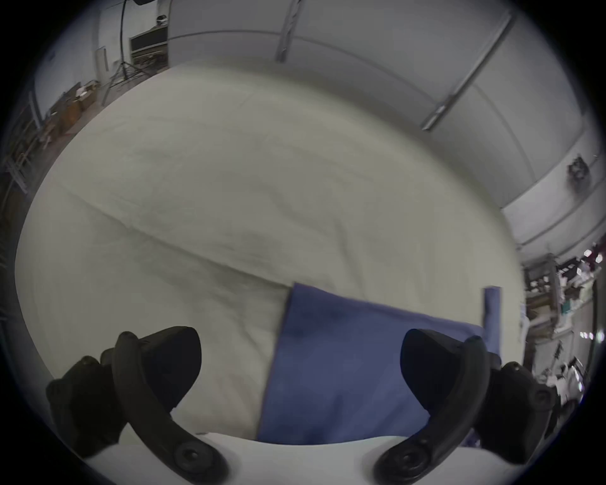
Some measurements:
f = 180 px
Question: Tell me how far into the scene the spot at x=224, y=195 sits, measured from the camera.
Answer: about 19.2 centimetres

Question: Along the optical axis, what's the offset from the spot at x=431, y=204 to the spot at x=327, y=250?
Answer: about -9.7 centimetres

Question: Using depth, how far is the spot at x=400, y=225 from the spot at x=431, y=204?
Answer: about 13.3 centimetres

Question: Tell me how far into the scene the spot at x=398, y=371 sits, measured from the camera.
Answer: about 16.6 centimetres

